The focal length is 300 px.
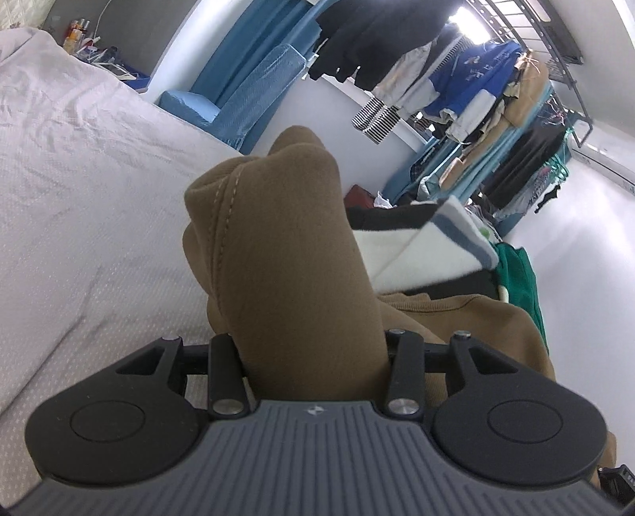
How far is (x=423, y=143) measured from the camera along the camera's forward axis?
2133 mm

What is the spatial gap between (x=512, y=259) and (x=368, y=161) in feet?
6.13

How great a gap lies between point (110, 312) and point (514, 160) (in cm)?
194.7

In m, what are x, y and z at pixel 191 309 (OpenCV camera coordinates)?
(-0.121, 0.056, 0.261)

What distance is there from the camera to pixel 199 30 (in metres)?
1.09

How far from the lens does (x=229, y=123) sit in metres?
1.26

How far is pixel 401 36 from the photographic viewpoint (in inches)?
36.58

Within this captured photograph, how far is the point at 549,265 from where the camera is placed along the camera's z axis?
161.8 centimetres

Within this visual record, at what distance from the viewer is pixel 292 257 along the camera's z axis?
87 mm

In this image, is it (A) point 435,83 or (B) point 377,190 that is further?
(B) point 377,190

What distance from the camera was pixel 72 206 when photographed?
0.24 meters

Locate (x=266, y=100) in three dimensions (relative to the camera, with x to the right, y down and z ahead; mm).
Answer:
(-270, -771, 1382)

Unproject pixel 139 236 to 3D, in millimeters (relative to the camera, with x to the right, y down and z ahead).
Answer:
(-195, -15, 284)

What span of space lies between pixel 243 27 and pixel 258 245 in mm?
2070

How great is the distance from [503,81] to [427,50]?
44.7 cm

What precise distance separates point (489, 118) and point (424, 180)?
521mm

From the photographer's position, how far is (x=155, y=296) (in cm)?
24.4

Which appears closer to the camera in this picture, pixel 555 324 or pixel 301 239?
pixel 301 239

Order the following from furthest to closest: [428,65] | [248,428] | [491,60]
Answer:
1. [428,65]
2. [491,60]
3. [248,428]

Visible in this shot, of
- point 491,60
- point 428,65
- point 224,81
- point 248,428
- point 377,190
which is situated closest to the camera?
point 248,428

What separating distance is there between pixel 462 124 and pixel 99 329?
51.12 inches

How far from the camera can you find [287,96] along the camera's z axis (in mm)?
1853

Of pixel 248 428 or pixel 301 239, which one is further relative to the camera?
pixel 301 239
